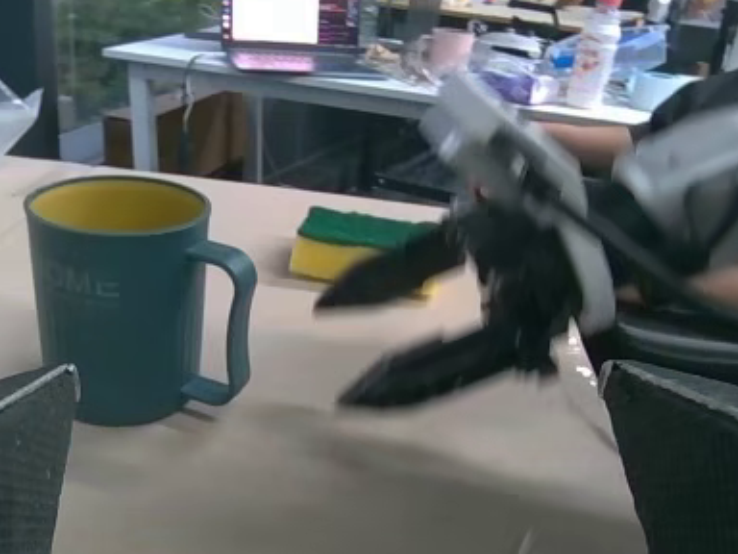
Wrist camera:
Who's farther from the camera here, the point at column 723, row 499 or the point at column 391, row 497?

the point at column 391, row 497

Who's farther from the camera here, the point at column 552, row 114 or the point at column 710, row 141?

the point at column 552, row 114

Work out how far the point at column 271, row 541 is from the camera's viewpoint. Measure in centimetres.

approximately 27.1 cm

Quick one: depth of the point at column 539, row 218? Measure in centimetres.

approximately 28.1 cm

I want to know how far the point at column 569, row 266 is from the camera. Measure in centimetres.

approximately 28.2 cm

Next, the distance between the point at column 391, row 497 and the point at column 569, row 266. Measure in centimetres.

approximately 11.2 cm

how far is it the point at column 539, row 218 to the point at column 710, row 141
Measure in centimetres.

approximately 7.7 cm

